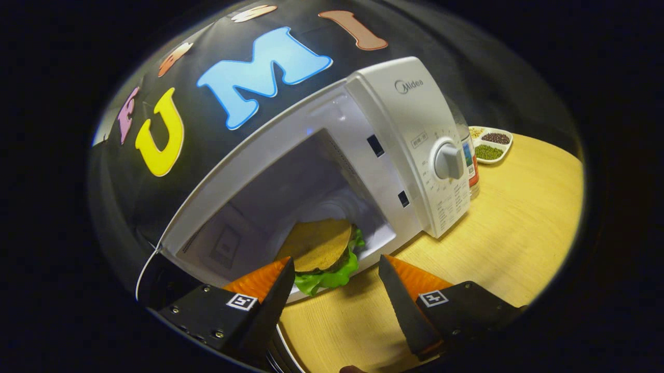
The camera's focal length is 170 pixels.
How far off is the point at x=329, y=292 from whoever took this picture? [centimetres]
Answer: roughly 21.6 cm
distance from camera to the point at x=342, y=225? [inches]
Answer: roughly 8.3 in
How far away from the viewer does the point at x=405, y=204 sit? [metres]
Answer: roughly 0.184 m
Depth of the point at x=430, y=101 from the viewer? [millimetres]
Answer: roughly 102 mm
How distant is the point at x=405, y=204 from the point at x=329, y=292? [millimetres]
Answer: roughly 184 mm
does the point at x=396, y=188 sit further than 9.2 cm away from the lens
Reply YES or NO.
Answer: YES
